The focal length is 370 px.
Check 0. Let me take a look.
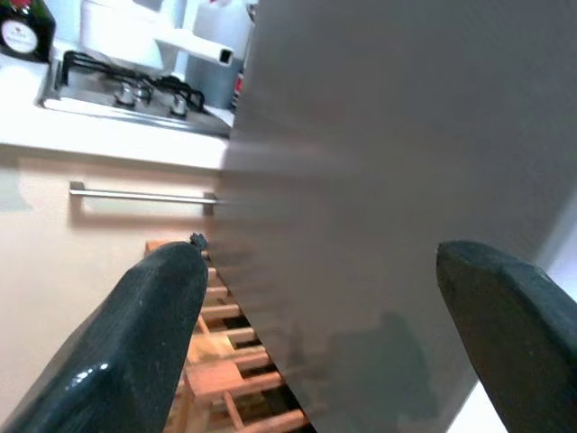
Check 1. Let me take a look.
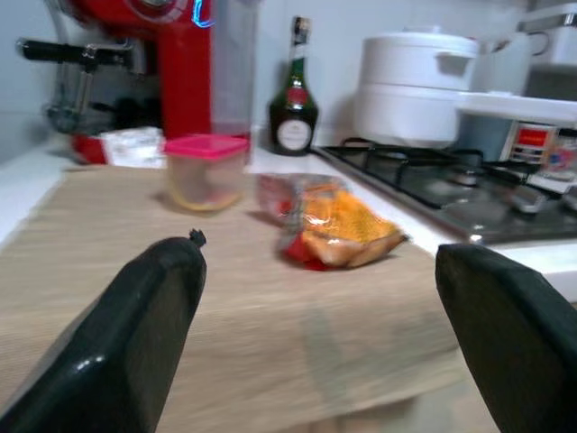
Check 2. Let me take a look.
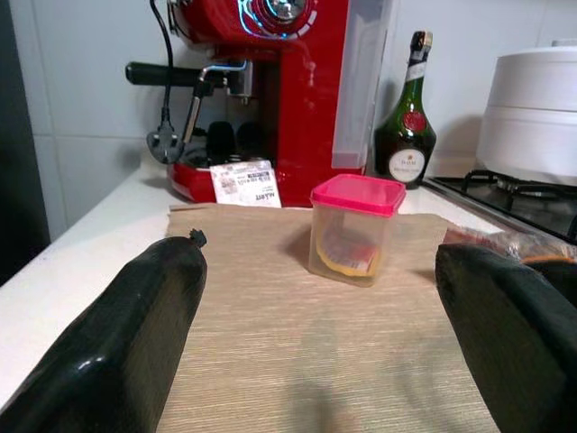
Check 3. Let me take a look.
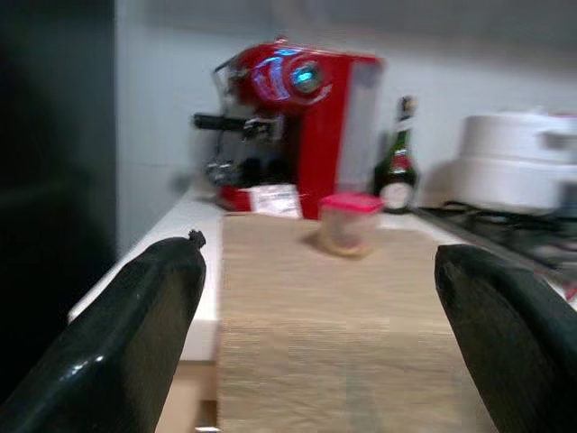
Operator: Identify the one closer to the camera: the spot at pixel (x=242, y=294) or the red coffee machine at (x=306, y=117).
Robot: spot at pixel (x=242, y=294)
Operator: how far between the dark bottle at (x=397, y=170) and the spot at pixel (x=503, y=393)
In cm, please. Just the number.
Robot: 69.2
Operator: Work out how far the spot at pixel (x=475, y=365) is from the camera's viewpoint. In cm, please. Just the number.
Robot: 8.1
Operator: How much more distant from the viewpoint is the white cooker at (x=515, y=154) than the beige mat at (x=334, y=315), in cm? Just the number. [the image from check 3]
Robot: 33.0
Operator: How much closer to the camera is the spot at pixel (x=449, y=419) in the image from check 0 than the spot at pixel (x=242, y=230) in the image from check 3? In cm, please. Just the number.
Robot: 25.3
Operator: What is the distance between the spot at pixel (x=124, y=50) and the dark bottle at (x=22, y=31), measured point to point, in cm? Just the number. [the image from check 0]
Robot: 20.6
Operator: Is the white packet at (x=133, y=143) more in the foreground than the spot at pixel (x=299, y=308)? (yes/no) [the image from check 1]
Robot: no
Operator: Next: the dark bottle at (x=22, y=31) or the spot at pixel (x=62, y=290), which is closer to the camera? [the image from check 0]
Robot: spot at pixel (x=62, y=290)
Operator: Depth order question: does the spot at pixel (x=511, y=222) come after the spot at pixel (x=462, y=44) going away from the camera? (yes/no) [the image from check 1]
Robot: no
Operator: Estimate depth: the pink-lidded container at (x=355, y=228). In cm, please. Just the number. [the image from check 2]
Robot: 26.1
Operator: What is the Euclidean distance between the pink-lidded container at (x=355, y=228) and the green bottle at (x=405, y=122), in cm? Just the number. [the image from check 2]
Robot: 36.3
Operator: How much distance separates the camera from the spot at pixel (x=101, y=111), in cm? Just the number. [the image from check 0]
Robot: 48.0
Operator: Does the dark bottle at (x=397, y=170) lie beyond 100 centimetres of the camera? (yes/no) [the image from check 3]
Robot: no
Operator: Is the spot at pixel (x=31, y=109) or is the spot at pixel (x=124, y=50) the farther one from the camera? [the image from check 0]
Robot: spot at pixel (x=124, y=50)
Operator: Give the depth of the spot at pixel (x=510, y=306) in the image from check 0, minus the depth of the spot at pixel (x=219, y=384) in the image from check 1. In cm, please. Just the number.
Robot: -15.3
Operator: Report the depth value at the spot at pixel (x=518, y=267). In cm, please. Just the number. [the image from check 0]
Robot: 7.4
